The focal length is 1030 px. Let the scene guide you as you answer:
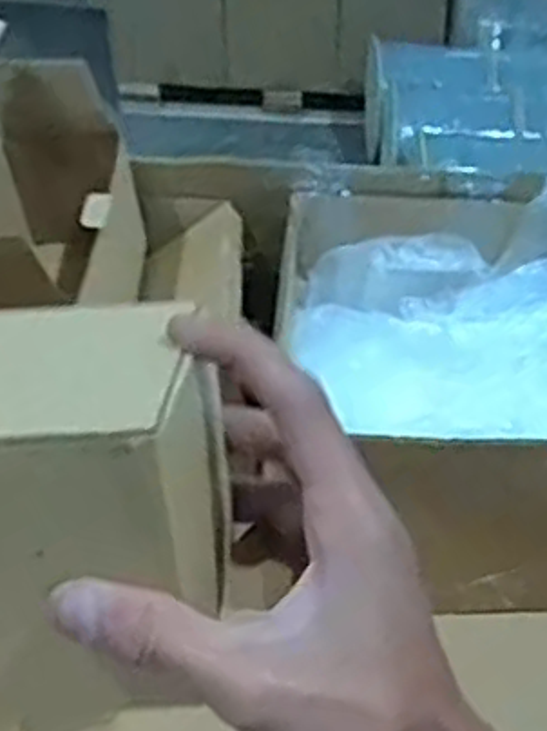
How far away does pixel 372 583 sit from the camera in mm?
304

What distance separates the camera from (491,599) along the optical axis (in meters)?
0.684

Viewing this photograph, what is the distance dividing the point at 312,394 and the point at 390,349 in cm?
49.6

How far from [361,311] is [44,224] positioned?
0.842 ft

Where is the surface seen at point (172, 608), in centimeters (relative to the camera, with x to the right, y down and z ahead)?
(-2.8, 6.8, 29.1)

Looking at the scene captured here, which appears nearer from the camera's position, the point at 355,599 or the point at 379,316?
the point at 355,599

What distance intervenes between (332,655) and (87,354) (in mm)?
142

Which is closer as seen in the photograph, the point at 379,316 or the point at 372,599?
the point at 372,599

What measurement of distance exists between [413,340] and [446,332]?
3.2 centimetres

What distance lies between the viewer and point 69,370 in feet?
1.219

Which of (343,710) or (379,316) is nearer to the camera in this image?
(343,710)

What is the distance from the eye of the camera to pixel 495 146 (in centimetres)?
281.5

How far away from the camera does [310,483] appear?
12.44 inches

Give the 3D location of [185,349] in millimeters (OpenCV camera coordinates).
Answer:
(-26, -5, 327)

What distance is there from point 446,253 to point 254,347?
57.5cm

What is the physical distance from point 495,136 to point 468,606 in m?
2.369

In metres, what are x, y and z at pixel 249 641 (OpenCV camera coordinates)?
(-0.007, 0.079, 0.293)

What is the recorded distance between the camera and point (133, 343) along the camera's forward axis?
36.5 centimetres

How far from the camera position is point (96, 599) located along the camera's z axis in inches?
11.49

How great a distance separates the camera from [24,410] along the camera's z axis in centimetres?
37.6

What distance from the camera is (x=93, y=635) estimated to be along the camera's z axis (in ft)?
0.959
